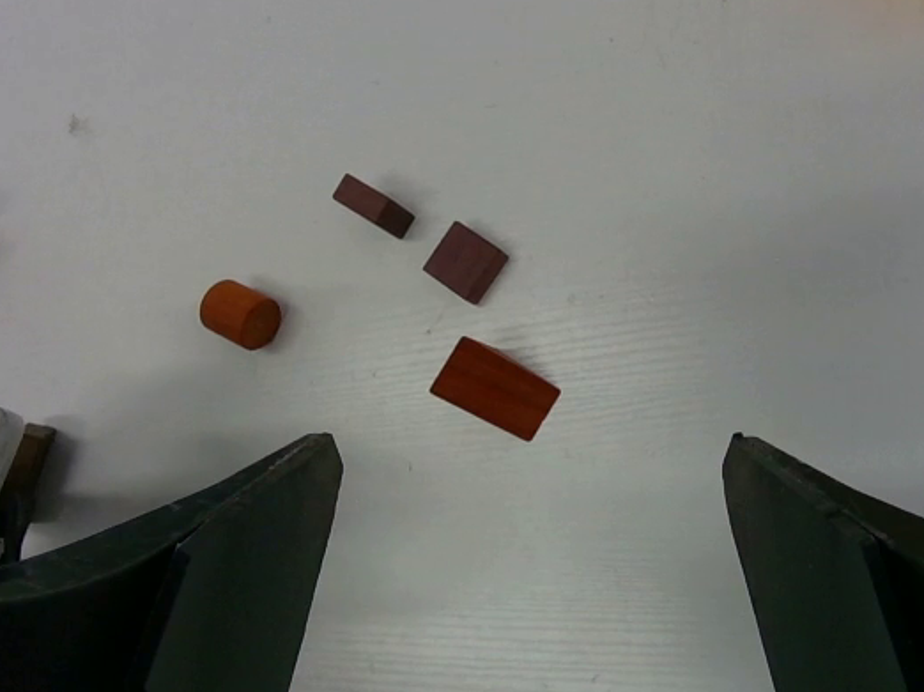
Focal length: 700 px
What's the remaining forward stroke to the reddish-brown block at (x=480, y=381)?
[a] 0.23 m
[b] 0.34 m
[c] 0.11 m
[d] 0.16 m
[c]
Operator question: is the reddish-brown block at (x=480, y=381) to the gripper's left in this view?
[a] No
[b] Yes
[b]
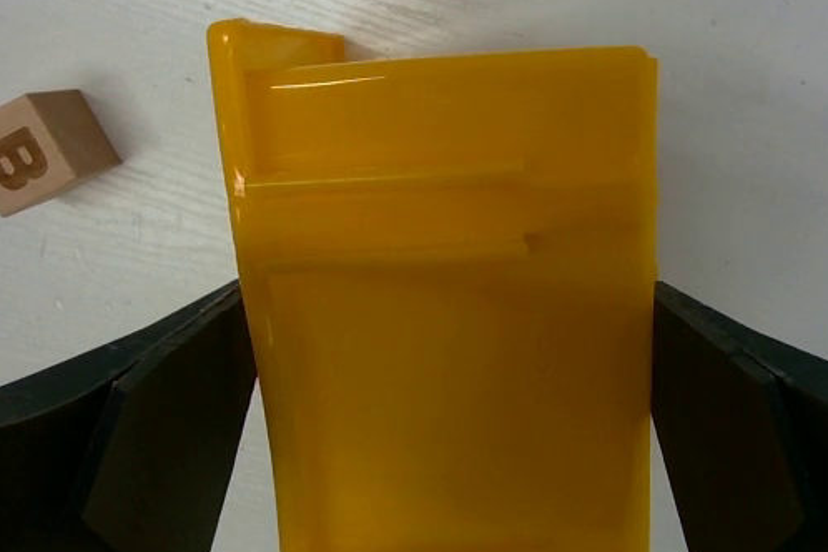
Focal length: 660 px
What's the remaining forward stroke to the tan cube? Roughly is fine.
0.06 m
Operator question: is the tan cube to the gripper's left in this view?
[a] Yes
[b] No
[a]
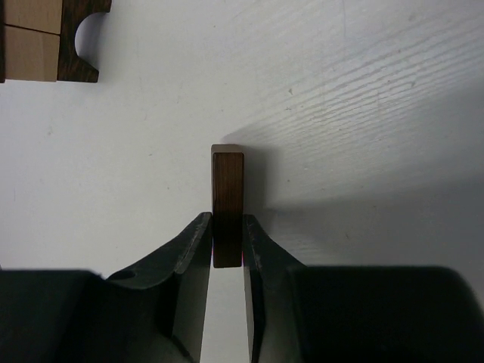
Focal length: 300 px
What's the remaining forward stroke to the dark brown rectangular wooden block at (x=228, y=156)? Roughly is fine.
0.02 m
